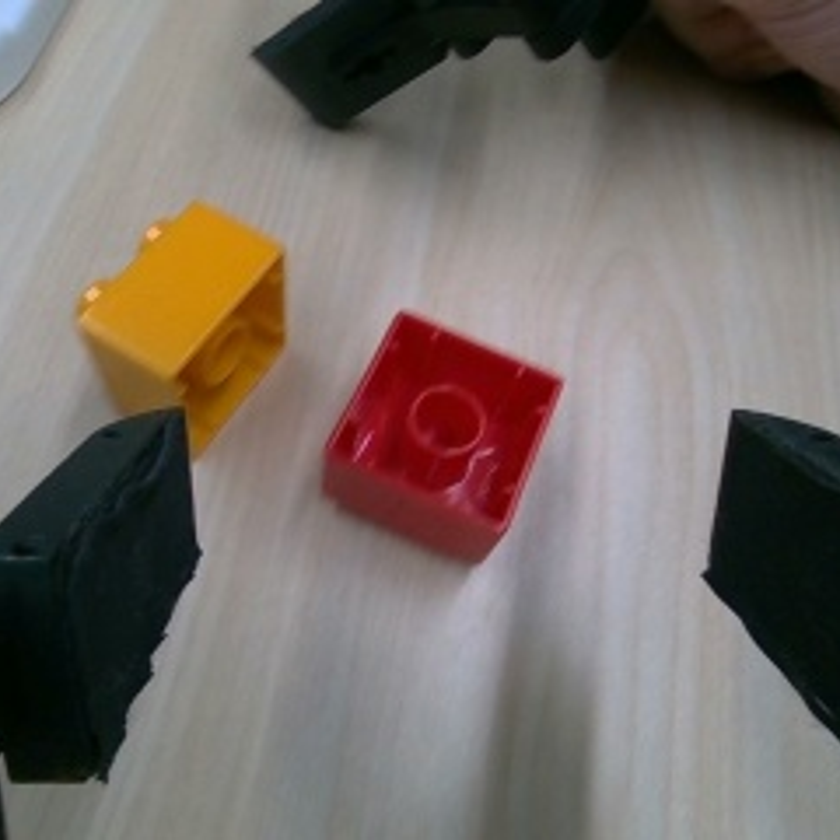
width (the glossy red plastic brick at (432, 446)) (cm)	3.2
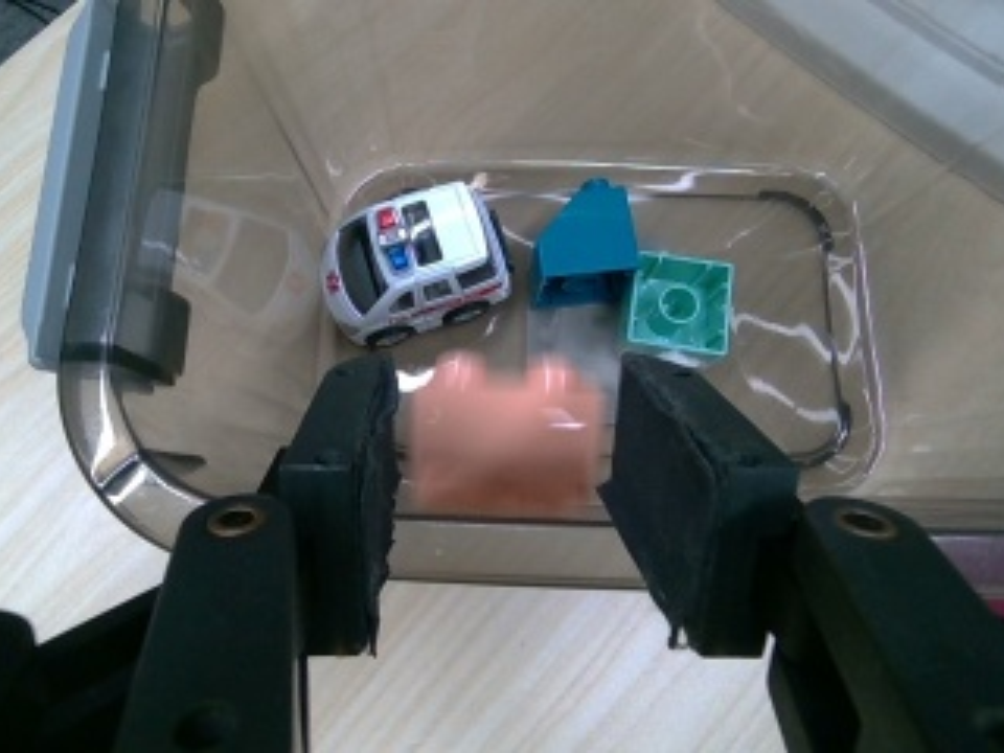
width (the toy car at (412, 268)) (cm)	6.3
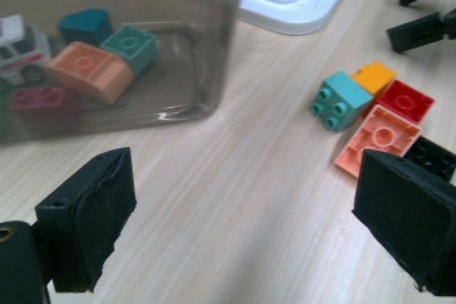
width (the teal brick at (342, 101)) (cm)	3.4
